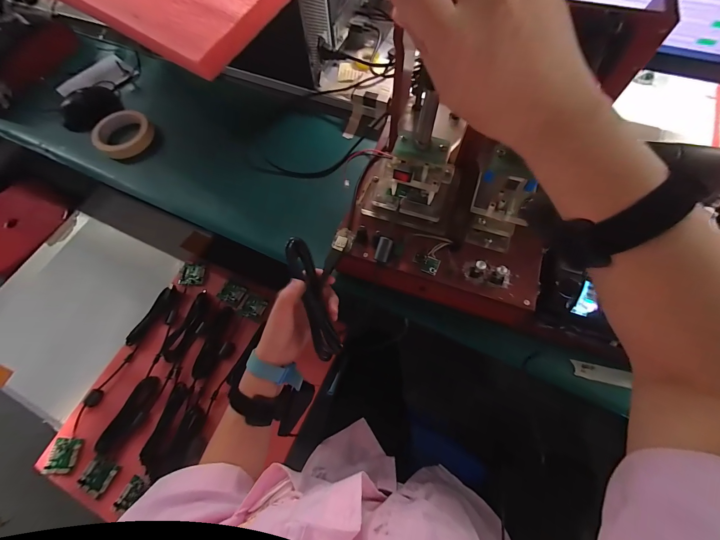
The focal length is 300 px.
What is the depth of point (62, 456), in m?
0.571
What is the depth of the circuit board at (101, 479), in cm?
56.0
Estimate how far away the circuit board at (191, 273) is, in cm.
71.7
